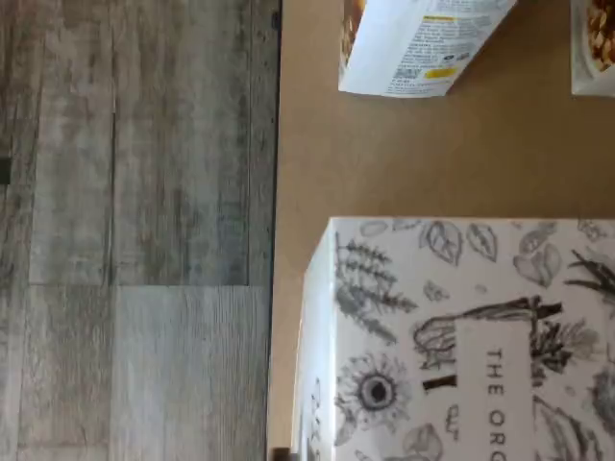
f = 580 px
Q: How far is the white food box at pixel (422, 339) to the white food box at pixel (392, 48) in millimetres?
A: Roughly 173 mm
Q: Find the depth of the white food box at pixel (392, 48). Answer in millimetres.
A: Roughly 253 mm
